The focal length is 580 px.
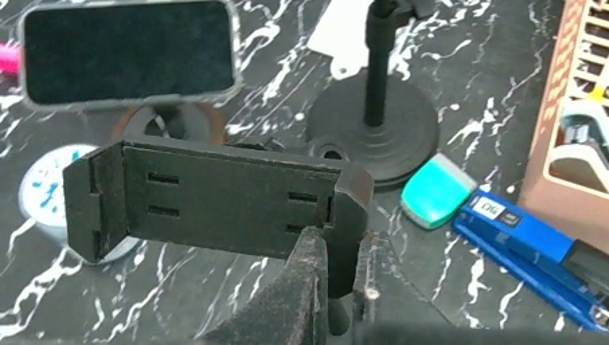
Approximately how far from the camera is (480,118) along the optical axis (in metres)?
0.50

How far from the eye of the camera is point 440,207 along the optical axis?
0.44 meters

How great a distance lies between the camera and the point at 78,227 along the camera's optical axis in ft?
0.50

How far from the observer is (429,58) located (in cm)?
53.3

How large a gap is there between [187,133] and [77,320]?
0.532 ft

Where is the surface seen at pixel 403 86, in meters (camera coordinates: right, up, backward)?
(0.087, 0.075, -0.500)

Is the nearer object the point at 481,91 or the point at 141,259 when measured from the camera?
the point at 141,259

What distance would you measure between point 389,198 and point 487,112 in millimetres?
123

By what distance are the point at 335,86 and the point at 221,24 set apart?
12.1 centimetres

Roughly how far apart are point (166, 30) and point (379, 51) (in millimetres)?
154

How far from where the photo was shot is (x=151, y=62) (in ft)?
1.40

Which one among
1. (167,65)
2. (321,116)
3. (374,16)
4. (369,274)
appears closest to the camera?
(369,274)

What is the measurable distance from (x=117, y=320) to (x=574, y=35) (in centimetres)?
41.4

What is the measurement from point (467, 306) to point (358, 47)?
0.841ft

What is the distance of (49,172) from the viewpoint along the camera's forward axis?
1.370 feet

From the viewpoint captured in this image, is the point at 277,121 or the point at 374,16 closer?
the point at 374,16

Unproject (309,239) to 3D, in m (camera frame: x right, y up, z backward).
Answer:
(0.002, -0.016, -0.136)

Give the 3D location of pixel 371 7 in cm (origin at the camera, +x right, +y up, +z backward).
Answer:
(4.3, 10.3, -36.1)

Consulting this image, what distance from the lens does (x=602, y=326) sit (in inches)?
15.76

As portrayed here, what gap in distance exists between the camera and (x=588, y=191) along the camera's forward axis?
36.4cm

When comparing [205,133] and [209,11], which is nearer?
[209,11]

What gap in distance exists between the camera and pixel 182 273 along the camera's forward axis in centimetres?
45.0

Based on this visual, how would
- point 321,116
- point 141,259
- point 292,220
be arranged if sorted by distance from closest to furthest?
1. point 292,220
2. point 141,259
3. point 321,116
